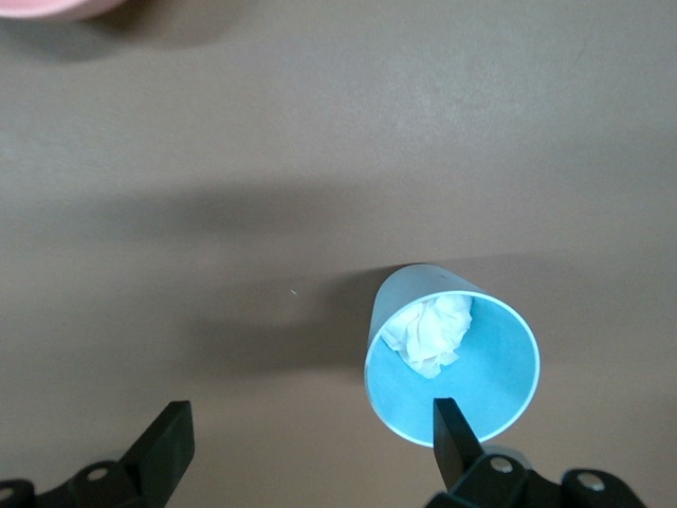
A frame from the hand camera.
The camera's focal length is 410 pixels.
closer: point (204, 234) or point (124, 468) ... point (124, 468)
the white wad seen at (453, 355) camera depth ... 230 millimetres
point (204, 234) → the white wad seen at (453, 355) length ... 159 millimetres
point (105, 185) depth estimate ... 235 millimetres
point (125, 102) depth estimate ... 223 millimetres
